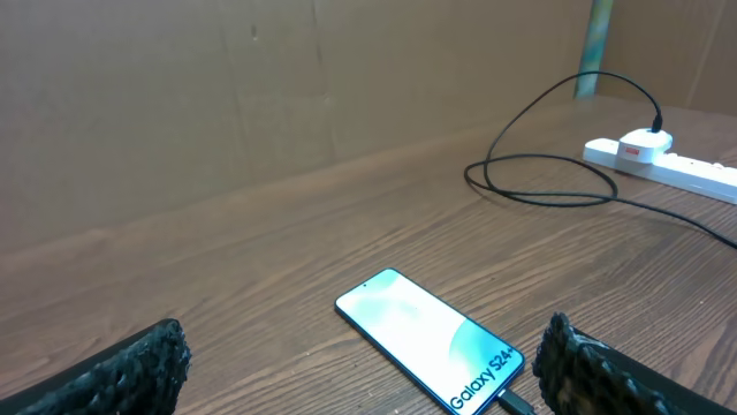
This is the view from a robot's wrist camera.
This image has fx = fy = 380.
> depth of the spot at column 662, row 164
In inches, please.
~20.0in
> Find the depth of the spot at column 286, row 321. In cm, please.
~34.3cm
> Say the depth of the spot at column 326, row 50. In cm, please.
~60.3cm
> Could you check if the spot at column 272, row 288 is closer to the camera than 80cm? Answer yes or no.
Yes
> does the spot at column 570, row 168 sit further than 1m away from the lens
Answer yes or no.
No
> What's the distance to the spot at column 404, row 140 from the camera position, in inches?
~29.1in
